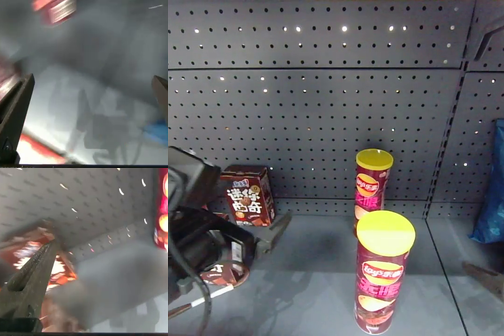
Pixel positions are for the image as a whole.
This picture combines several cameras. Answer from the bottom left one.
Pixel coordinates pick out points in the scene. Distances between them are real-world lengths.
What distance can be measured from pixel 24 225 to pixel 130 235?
23.6 centimetres

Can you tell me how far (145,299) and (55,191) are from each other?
0.26 metres

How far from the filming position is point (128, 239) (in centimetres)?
38.5

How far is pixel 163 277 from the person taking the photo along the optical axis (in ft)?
1.01

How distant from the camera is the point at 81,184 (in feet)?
0.89

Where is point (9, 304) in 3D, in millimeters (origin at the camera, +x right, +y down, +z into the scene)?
(-32, 23, 73)

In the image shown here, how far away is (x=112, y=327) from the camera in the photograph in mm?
275

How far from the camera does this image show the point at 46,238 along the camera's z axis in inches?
10.73

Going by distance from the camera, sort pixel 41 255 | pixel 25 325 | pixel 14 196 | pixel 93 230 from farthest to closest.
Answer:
1. pixel 93 230
2. pixel 14 196
3. pixel 41 255
4. pixel 25 325

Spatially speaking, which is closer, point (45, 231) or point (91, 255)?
point (45, 231)

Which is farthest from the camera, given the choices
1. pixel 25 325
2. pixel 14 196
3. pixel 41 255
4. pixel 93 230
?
pixel 93 230

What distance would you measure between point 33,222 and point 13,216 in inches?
1.28

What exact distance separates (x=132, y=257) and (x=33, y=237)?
22.0cm

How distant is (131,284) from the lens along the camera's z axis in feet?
1.04

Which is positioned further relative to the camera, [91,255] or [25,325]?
[91,255]

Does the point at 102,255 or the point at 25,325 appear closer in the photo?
the point at 25,325

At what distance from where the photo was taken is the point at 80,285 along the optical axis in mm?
352

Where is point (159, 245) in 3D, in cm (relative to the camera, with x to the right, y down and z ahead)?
(17.0, -1.4, 33.0)

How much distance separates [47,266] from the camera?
10.7cm

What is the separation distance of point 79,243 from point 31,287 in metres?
0.28

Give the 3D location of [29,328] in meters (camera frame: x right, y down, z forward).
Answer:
(-0.023, 0.033, 0.070)

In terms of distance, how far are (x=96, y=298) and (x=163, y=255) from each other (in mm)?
181

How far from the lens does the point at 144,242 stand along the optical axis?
1.226 ft
